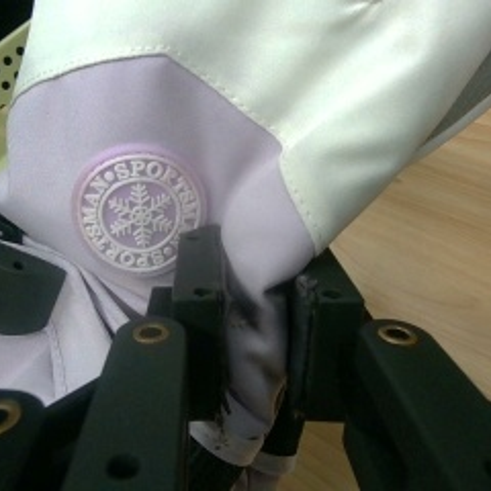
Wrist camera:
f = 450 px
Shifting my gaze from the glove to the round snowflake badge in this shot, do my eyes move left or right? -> Left
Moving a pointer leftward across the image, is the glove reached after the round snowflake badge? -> No
